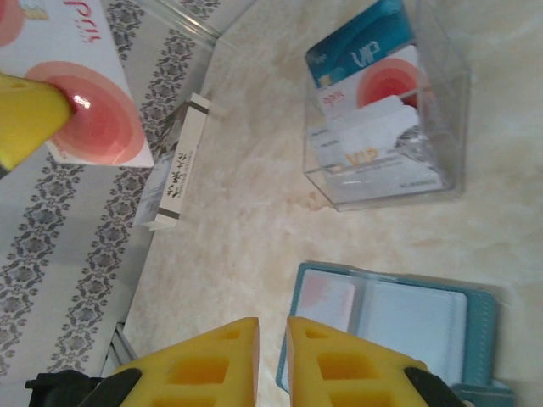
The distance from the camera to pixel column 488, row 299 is 0.169 m.
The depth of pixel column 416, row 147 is 0.206 m.
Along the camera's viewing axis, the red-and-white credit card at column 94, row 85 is 0.140 m out.
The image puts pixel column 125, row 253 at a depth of 0.748 m.
